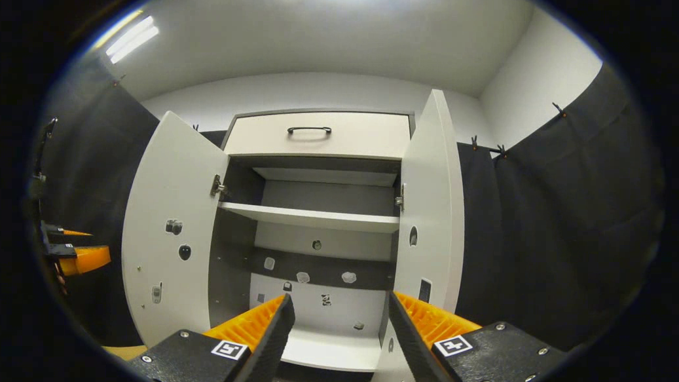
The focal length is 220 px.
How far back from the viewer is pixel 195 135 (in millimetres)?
392

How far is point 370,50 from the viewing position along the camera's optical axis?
179.5 centimetres

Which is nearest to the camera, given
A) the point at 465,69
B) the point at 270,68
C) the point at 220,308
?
the point at 220,308

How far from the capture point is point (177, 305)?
298mm

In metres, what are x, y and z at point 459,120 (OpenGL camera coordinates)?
(1.328, 0.892, -1.923)

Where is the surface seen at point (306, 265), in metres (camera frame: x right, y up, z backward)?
(-0.121, -0.310, -0.724)

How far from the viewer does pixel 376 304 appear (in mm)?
646

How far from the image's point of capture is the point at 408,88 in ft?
6.845

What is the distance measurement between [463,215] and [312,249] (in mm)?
646

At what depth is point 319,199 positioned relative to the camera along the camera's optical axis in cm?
77.0

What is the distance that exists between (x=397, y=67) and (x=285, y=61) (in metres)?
1.325

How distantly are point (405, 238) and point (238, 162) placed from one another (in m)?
0.537

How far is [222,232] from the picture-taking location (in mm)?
553

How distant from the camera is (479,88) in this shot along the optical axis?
6.375 feet

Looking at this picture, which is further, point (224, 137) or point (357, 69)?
point (357, 69)

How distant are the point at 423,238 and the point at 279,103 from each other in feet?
7.330

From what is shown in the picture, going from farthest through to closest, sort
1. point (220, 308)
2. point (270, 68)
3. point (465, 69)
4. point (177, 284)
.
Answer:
point (270, 68) > point (465, 69) > point (220, 308) > point (177, 284)

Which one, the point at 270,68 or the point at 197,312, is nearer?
the point at 197,312

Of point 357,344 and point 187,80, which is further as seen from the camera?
point 187,80

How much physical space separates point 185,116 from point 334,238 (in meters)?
2.700

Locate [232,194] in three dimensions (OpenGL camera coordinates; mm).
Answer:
(-329, -11, -583)

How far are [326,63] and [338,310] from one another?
2627mm

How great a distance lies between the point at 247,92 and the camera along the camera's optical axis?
209.2 cm
